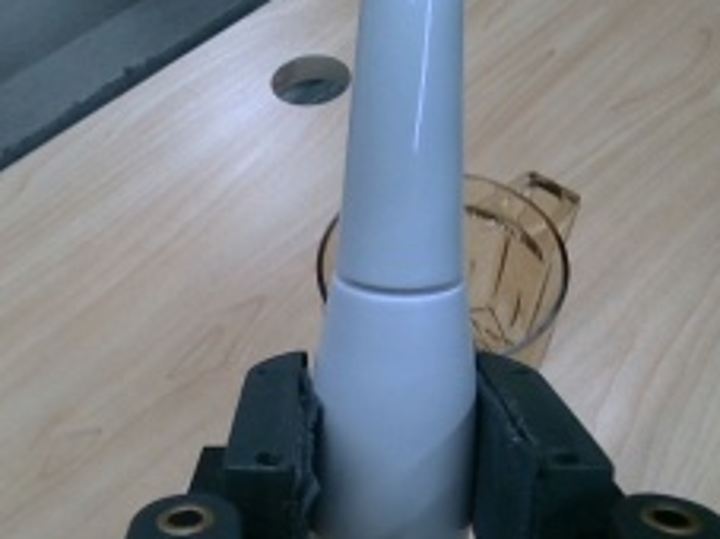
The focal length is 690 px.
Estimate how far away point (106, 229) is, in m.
0.37
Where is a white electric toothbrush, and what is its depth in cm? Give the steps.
Location: (394, 378)
Edges: (315, 369), (474, 372)
Size in the image = √((474 - 315)² + (372 - 369)²) = 159 px
Actual size ≈ 2.1 cm
Distance = focal length × actual size / size in the image = 690 × 2.1 / 159 = 9.1 cm
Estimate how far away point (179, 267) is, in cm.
35.3
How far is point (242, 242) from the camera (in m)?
0.36
